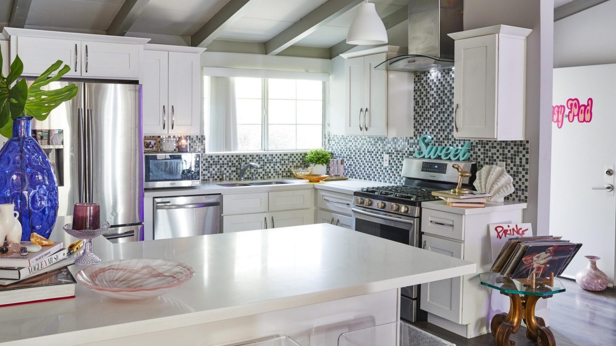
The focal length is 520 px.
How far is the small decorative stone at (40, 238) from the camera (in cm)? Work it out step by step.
Edge pixels: (30, 233), (53, 244)
Physical size ≈ 8.1 cm
Size in pixels = √((53 − 30)² + (244 − 233)²) = 25 px
Depth = focal length × physical size ÷ size in pixels = 520 × 8.1 ÷ 25 = 168.5 cm
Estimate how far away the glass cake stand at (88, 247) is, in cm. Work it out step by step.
Edge pixels: (63, 226), (109, 226)
Physical size ≈ 17.6 cm
Size in pixels = 109 − 63 = 46 px
Depth = focal length × physical size ÷ size in pixels = 520 × 17.6 ÷ 46 = 199.0 cm
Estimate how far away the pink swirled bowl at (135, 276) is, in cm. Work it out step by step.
Edge pixels: (75, 275), (193, 275)
Physical size ≈ 37.1 cm
Size in pixels = 193 − 75 = 118 px
Depth = focal length × physical size ÷ size in pixels = 520 × 37.1 ÷ 118 = 163.5 cm
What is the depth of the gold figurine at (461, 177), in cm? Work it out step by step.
Edge pixels: (457, 164), (458, 195)
Physical size ≈ 23.5 cm
Size in pixels = √((458 − 457)² + (195 − 164)²) = 31 px
Depth = focal length × physical size ÷ size in pixels = 520 × 23.5 ÷ 31 = 394.2 cm
